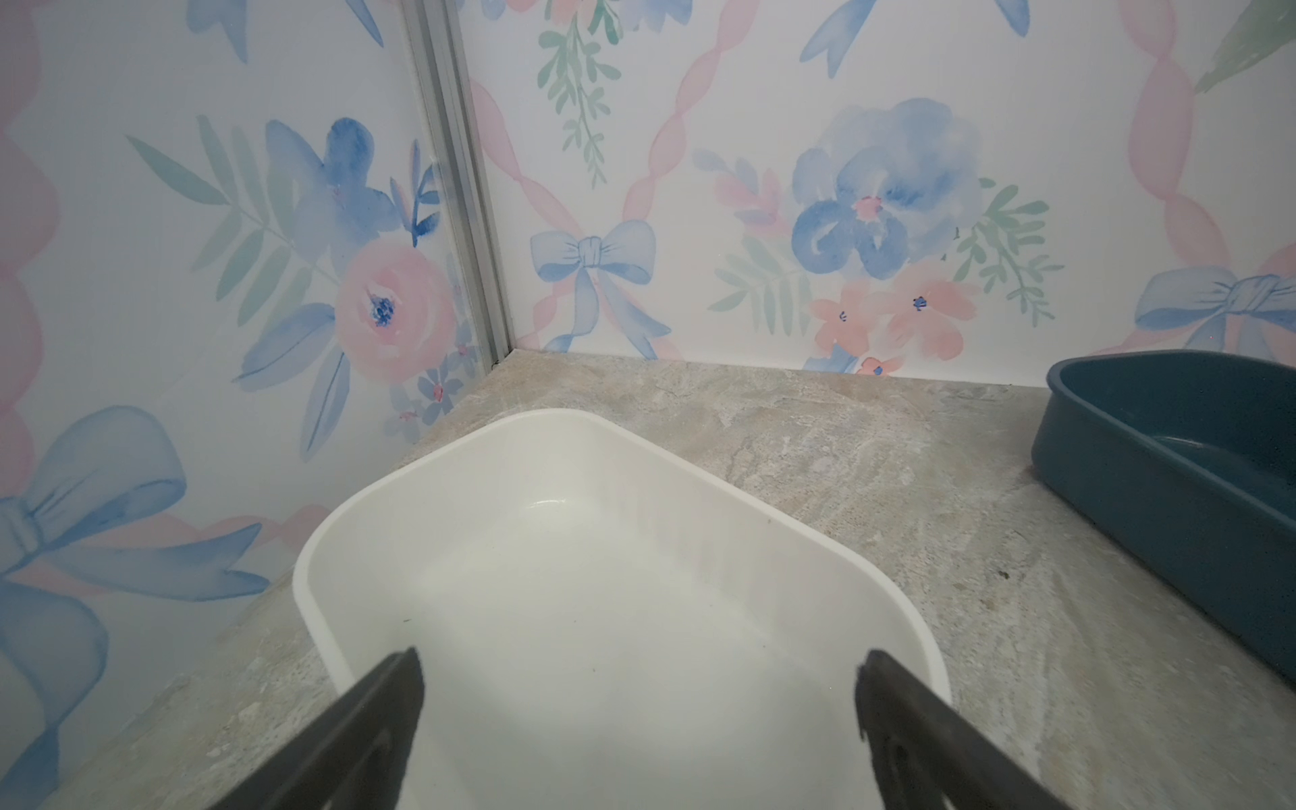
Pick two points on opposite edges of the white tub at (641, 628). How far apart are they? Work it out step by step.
True span: about 23.5 cm
Opposite edges: (300, 609), (914, 609)
Span in pixels = 914 - 300 = 614 px
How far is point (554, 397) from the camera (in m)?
0.433
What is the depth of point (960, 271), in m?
0.417
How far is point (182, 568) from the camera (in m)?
0.275
